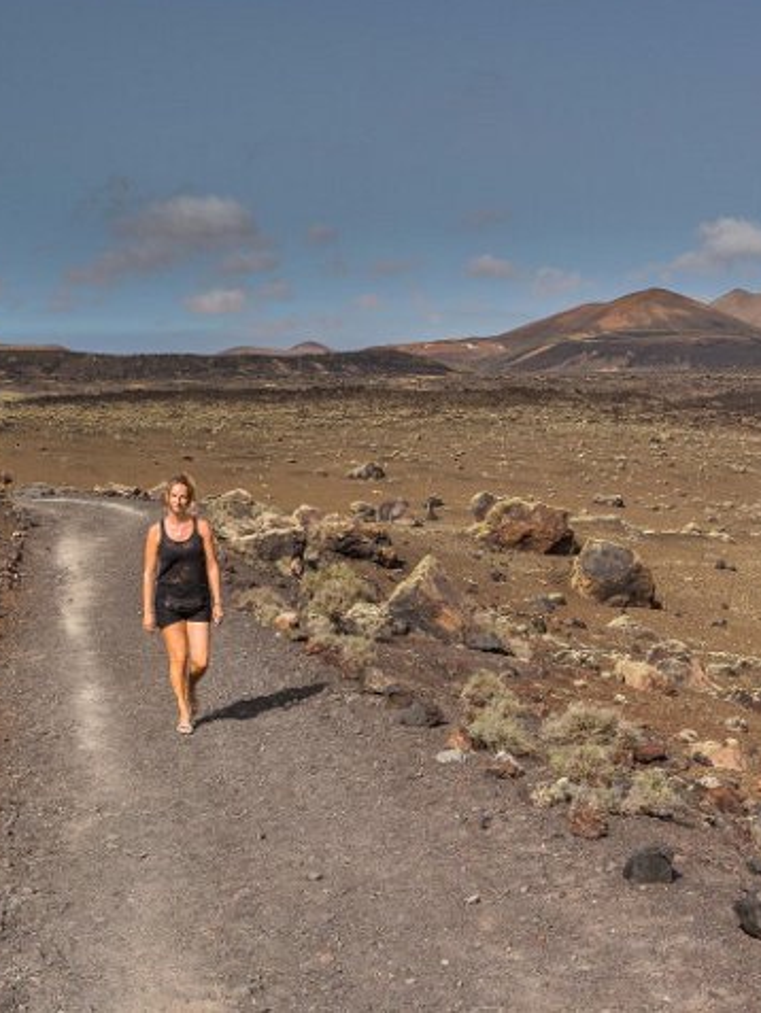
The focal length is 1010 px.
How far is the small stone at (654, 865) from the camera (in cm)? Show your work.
Edge pixels: (622, 872), (678, 872)
True size ≈ 41.6 cm
Size in the image = 678 − 622 = 56 px
Depth = focal length × true size / size in the image = 1010 × 41.6 / 56 = 750.3 cm
